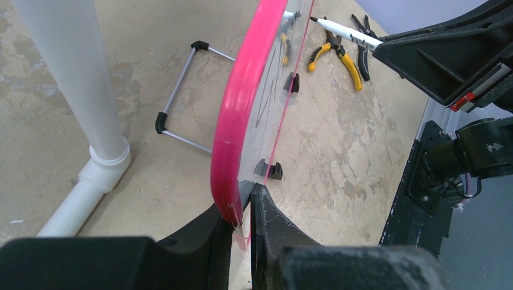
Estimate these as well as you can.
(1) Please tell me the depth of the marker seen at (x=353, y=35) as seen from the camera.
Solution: 235mm
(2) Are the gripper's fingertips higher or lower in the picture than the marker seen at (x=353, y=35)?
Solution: lower
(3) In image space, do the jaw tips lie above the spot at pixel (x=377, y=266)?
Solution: yes
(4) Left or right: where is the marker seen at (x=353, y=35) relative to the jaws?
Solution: right
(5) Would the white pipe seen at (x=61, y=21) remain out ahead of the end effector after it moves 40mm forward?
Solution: no
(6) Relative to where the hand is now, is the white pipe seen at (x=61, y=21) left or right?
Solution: left
